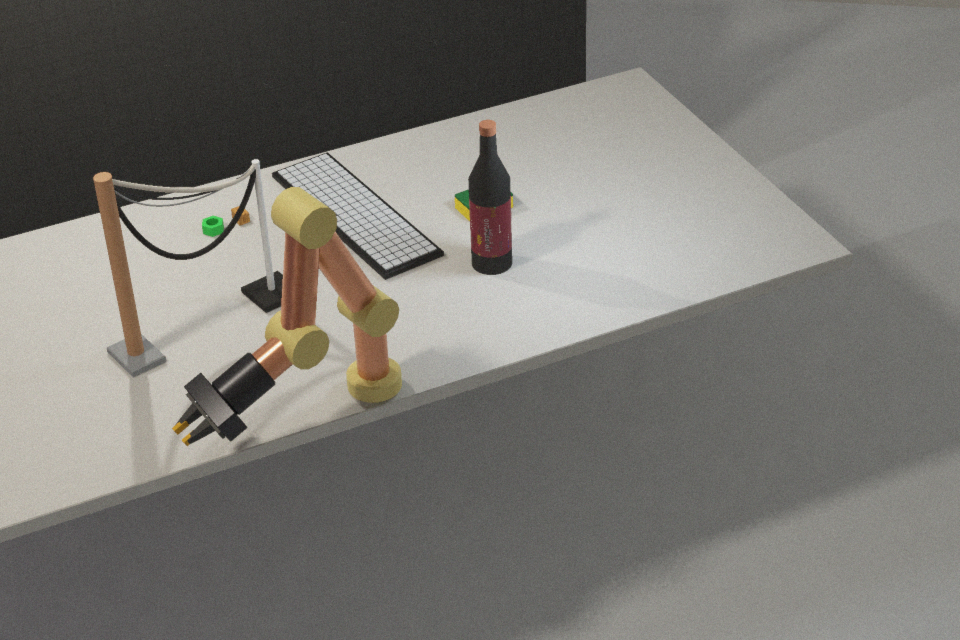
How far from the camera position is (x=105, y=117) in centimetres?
365.2

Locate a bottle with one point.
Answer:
(490, 207)

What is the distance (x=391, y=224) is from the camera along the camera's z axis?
132.10 inches

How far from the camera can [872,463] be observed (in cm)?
373.8

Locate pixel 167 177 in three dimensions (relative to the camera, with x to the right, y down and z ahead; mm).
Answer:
(-675, -308, 3796)

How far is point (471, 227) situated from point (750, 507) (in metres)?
0.913

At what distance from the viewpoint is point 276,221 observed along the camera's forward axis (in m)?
2.706

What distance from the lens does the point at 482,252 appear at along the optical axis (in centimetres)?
321.7

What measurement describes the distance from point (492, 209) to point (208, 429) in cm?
71.3

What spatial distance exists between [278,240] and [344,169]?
0.824 ft

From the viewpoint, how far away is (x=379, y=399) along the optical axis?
116.36 inches

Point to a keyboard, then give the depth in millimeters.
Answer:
(362, 216), 3380 millimeters

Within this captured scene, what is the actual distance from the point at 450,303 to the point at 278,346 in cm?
50.7

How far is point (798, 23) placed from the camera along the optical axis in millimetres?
5298

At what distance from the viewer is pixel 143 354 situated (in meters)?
3.063

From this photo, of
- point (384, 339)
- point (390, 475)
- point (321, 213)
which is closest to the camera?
point (321, 213)

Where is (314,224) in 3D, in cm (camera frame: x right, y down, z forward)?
(-25.2, -14.5, 267.3)

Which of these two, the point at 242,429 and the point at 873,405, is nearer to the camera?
the point at 242,429

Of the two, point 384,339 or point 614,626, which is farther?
point 614,626
